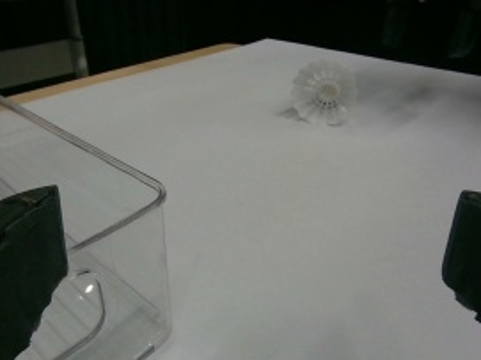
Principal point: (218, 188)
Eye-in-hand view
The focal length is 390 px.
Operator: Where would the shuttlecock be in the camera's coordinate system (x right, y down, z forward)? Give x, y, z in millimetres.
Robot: (107, -99, 392)
